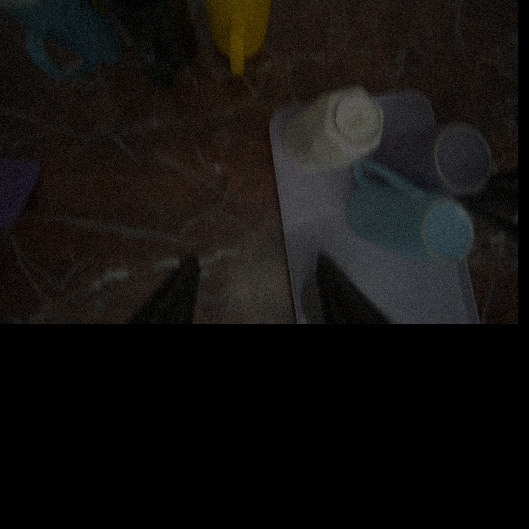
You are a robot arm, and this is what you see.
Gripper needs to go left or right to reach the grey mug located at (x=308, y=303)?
right
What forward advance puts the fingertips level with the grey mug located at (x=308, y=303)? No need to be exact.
0.07 m
